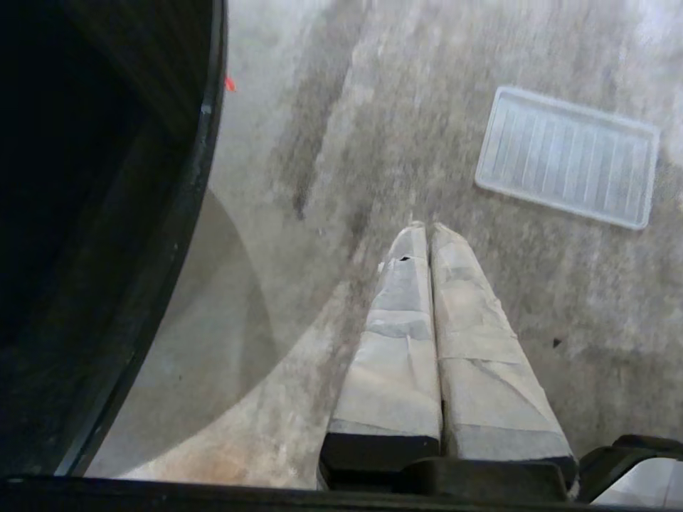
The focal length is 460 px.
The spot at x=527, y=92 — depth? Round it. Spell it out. Seventy-two centimetres
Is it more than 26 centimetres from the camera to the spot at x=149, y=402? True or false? True
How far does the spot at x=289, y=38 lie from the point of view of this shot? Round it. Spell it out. Seventy-eight centimetres
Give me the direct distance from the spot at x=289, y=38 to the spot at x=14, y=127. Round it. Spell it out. Sixty centimetres
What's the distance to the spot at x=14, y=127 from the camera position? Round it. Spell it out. Twenty-six centimetres
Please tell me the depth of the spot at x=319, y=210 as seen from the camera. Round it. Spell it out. Sixty-nine centimetres
